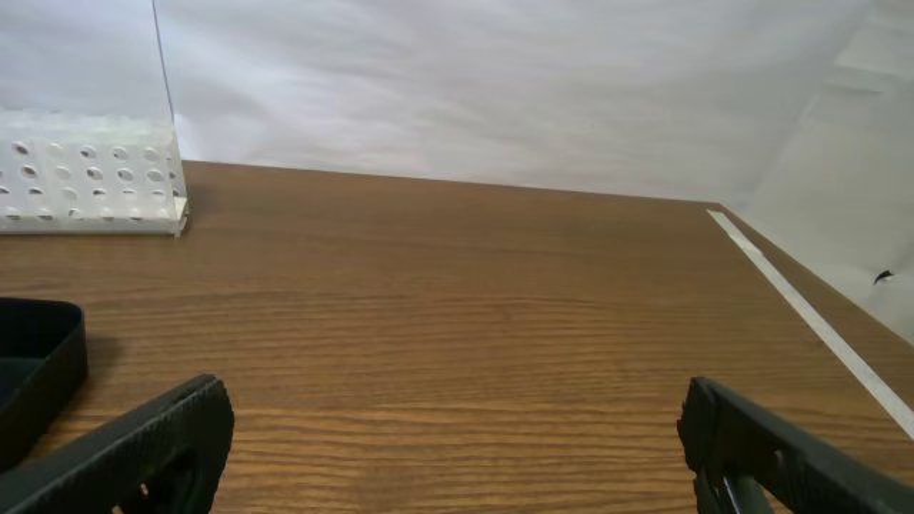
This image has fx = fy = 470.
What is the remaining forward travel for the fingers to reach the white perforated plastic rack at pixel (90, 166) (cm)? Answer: 29.8 cm in the pointing direction.
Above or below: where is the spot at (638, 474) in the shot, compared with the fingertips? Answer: The spot at (638, 474) appears below the fingertips in the shot.
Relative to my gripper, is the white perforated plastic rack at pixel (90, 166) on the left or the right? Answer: Left, as far as I can tell.
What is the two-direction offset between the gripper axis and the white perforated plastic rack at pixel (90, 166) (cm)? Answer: Shift 30.9 cm to the left and 4.0 cm down.
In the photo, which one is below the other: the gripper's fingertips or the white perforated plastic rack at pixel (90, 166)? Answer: The gripper's fingertips appear below the white perforated plastic rack at pixel (90, 166) in the photo.
